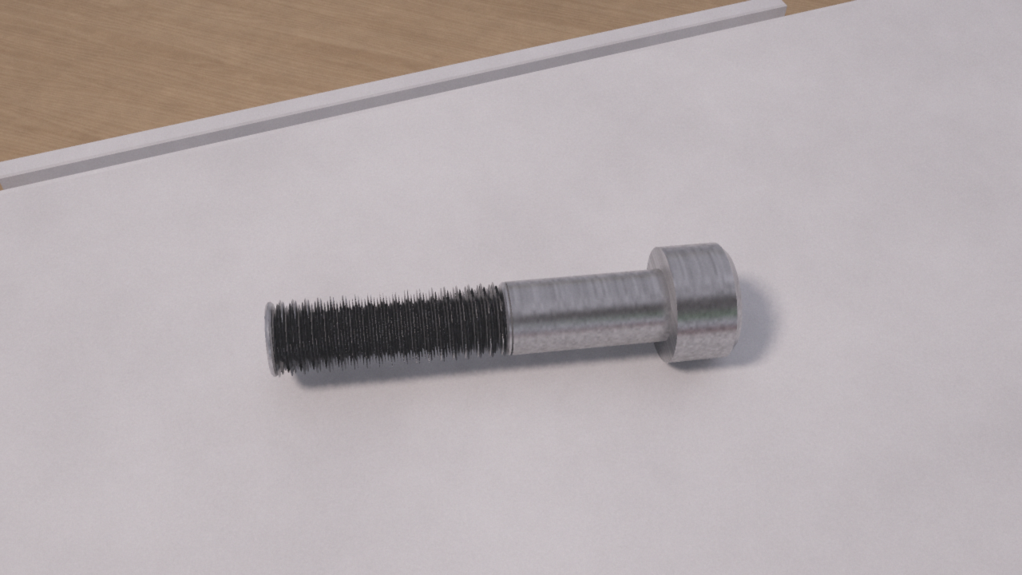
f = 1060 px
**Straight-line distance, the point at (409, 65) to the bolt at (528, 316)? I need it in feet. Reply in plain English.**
That's roughly 8.2 feet.

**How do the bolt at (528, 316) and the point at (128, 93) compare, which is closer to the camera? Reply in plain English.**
The bolt at (528, 316) is closest.

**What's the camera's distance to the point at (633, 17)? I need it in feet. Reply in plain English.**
I'd say 9.4 feet.

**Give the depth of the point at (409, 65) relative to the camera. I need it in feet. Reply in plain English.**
The camera is 8.8 feet from the point at (409, 65).

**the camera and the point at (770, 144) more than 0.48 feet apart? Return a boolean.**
True

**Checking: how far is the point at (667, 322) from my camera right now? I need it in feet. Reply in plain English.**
About 0.9 feet from the camera.

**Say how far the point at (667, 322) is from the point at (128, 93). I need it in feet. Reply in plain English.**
Around 8.3 feet, point to point.

